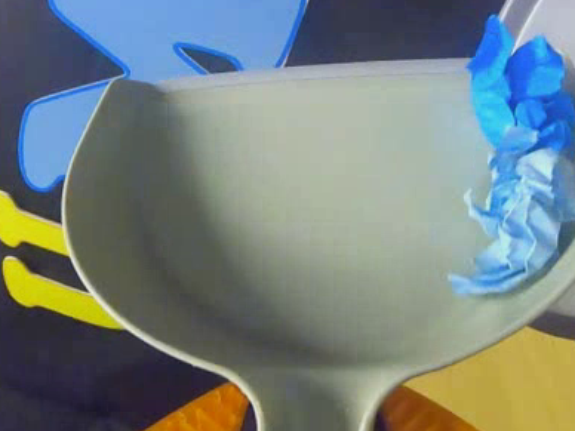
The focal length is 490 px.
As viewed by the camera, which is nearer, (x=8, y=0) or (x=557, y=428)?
(x=557, y=428)

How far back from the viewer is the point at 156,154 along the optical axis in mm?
189

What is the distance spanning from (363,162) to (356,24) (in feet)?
1.406

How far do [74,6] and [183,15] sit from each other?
154mm

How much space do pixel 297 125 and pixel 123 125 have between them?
7.5 centimetres

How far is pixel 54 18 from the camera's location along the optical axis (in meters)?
0.529

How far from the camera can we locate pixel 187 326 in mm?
153

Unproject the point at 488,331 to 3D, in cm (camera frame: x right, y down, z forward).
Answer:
(5.6, 3.9, 12.3)

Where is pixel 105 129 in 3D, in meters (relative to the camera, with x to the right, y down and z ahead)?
(-0.077, -0.039, 0.186)

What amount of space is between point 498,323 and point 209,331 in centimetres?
9.2

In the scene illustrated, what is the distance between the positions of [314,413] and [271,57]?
1.695ft

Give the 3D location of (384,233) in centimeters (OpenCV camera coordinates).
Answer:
(3.4, 0.7, 16.2)

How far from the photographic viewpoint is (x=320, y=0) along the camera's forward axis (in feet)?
1.670

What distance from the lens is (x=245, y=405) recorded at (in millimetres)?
129

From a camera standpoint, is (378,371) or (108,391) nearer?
(378,371)

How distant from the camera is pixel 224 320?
16.1cm

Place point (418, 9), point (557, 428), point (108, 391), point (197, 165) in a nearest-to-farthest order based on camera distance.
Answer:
1. point (197, 165)
2. point (557, 428)
3. point (418, 9)
4. point (108, 391)

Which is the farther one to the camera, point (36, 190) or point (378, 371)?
point (36, 190)

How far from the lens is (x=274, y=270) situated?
0.545ft

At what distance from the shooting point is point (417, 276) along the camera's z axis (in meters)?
0.154

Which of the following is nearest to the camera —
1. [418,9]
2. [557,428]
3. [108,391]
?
[557,428]

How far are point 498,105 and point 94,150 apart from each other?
0.158 metres

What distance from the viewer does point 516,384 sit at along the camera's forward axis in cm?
43.4
